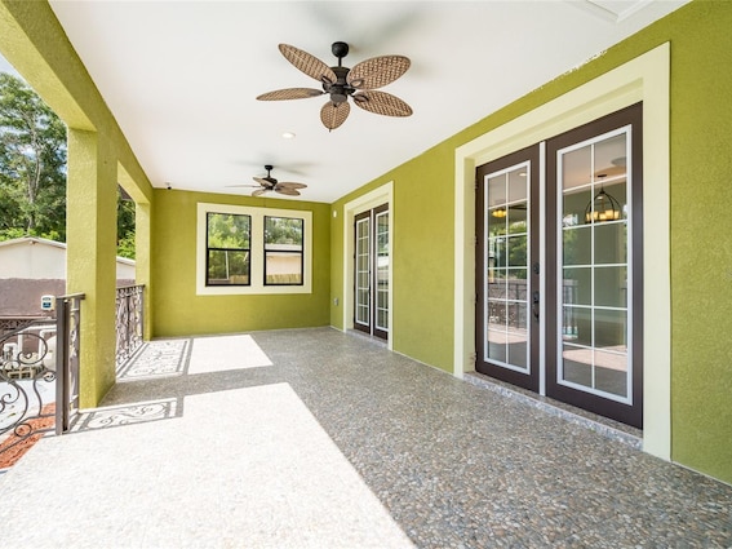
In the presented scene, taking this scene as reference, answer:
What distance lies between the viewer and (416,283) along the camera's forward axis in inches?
185

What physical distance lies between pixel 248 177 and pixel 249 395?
12.5ft

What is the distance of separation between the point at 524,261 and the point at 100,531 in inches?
134

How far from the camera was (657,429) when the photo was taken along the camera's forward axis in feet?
7.16

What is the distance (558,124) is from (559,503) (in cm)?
275

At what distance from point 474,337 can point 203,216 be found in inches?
211

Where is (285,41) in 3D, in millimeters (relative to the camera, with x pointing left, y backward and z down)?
(550, -2384, -1592)

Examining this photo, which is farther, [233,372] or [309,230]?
[309,230]

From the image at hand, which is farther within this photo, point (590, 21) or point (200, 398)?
point (200, 398)

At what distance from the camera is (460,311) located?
3.83 metres

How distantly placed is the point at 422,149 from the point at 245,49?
2.51 meters

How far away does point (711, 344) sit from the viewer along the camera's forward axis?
197 cm

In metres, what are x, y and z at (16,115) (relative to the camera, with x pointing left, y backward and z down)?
(11.92, -11.65, -5.40)

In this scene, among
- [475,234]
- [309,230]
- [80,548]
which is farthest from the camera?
[309,230]

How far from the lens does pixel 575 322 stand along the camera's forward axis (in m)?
2.88

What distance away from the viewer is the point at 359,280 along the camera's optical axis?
6788 mm

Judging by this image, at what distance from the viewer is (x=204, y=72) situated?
273 centimetres

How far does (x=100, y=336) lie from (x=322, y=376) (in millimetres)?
2135

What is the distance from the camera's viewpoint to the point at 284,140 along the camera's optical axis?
414 centimetres

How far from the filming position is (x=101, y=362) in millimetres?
3097

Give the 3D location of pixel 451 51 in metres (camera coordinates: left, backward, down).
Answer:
(-0.60, -2.47, -1.57)

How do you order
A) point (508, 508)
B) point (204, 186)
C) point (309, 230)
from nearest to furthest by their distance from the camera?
point (508, 508)
point (204, 186)
point (309, 230)

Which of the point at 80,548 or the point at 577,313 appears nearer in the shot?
the point at 80,548
